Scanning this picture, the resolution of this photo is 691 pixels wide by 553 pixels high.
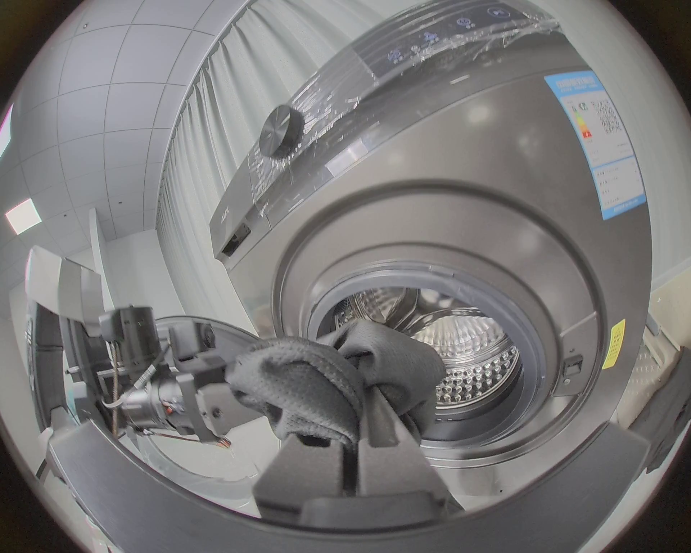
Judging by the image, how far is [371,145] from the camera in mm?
134

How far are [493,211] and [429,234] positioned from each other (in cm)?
5.4

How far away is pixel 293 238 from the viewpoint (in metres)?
0.22

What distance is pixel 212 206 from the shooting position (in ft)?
4.01

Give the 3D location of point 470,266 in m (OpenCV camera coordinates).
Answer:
(0.105, -0.008, 0.140)

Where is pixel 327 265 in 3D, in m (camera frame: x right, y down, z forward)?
(-0.022, -0.013, 0.220)

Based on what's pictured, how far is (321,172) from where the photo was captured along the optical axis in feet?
0.54

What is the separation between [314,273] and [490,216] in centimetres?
19.6

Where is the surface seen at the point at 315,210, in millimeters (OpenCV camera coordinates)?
(-32, -68, 186)

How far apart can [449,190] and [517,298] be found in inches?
4.22

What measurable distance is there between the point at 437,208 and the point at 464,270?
0.06 m

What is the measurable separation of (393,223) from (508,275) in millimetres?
109

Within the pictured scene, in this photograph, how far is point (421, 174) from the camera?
127 mm

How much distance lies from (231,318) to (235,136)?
1.56 meters

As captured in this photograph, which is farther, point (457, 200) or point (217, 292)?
point (217, 292)

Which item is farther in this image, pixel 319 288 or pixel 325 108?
pixel 319 288

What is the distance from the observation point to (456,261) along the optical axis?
0.14 m

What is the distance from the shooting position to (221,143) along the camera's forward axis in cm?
97.1

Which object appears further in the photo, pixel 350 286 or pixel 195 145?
pixel 195 145

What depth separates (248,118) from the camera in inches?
31.53

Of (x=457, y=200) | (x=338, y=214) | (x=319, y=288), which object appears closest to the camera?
(x=457, y=200)

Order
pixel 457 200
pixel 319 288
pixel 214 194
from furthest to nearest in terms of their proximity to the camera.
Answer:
pixel 214 194
pixel 319 288
pixel 457 200

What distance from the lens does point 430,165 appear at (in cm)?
12.1
